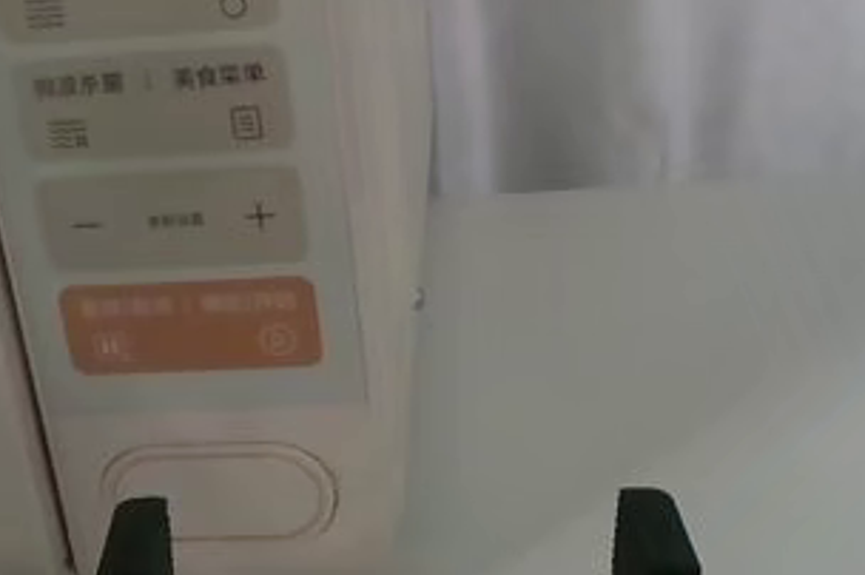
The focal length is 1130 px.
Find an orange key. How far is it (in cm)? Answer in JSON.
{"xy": [186, 323], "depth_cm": 25.2}
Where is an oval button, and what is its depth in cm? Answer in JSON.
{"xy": [214, 491], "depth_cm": 26.9}
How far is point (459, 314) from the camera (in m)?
0.420
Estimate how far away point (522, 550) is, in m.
0.302
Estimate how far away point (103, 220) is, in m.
0.244
